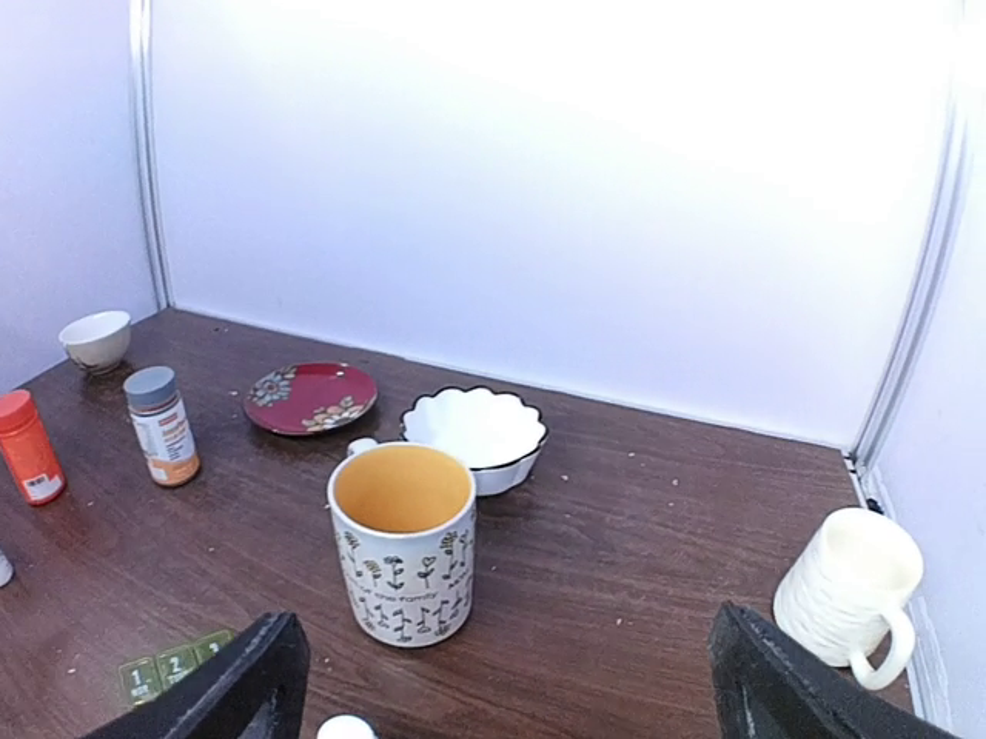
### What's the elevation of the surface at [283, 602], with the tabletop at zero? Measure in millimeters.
0 millimetres

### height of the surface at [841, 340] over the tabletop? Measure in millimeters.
130 millimetres

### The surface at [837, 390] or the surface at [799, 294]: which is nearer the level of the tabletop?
the surface at [837, 390]

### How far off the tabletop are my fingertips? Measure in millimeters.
233 millimetres

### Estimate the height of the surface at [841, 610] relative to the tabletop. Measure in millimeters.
61 millimetres

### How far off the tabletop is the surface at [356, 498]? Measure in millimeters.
96 millimetres

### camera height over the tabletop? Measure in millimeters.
323 millimetres

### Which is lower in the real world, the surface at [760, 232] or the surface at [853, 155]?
the surface at [760, 232]

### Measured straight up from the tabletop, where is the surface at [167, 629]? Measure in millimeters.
0 millimetres

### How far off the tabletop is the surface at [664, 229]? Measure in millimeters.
216 millimetres

